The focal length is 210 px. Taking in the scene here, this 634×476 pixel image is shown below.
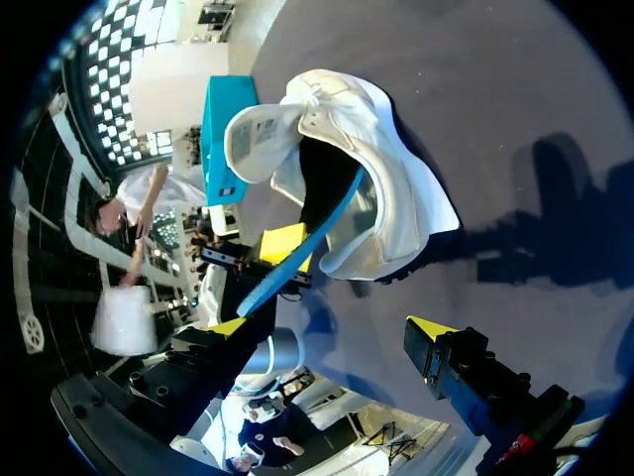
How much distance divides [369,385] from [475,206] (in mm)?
378

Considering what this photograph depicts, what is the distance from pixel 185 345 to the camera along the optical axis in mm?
61

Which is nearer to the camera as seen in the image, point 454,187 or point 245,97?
point 454,187

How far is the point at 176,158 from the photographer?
516.2 cm

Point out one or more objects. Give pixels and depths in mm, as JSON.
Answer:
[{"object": "thin blue insole", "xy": [315, 233], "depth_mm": 135}]

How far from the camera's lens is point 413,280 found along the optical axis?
0.735ft

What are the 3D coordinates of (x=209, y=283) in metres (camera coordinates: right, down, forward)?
(-0.180, 0.059, 0.269)

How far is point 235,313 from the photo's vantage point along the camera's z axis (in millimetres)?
201

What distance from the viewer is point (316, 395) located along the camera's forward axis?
1.33m

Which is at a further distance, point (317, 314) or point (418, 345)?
point (317, 314)

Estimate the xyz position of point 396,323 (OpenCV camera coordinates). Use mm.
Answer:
(89, 109, 258)

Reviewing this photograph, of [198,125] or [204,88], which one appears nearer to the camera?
[204,88]

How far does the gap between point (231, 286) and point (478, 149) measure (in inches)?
10.86

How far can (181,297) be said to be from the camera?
5.64 metres

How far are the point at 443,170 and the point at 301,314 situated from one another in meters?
0.47

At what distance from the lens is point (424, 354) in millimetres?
85

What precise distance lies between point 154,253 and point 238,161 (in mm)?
7886

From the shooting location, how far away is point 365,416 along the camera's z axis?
6.302ft
